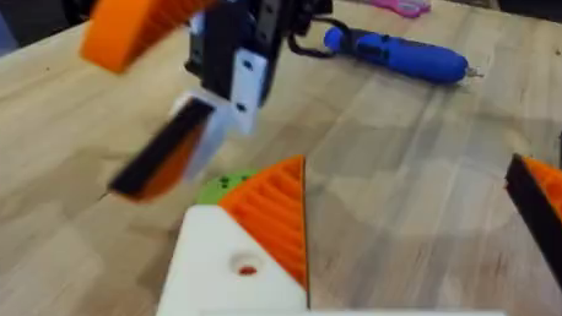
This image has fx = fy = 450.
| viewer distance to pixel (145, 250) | 368 mm |
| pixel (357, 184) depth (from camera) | 440 mm |
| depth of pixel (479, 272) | 359 mm |
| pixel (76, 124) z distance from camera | 505 mm |
